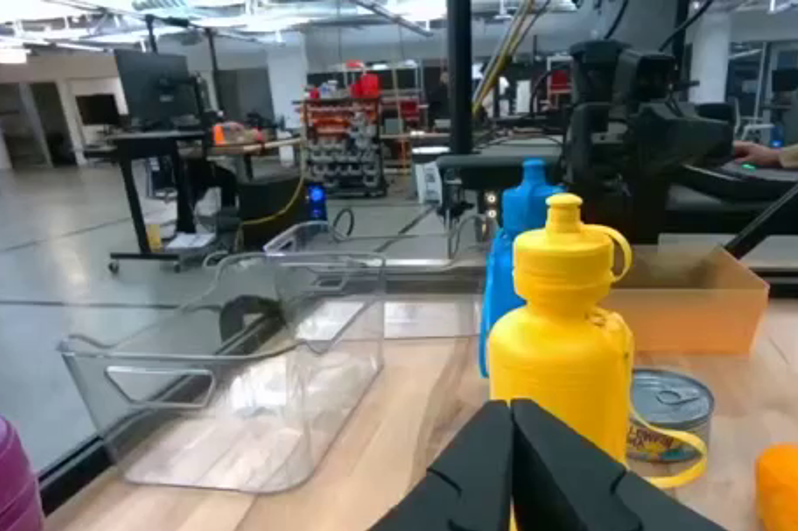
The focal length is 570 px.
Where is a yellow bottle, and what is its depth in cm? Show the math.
Location: (562, 340)
Edge pixels: (498, 322), (629, 329)
Apparent span = √((629 - 498)² + (329 - 322)²) = 131 px
Real span ≈ 6.3 cm
Depth = focal length · real span / apparent span = 570 · 6.3 / 131 = 27.4 cm
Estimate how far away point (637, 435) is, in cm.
39.4
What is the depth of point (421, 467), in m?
0.405
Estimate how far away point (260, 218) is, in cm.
445.8
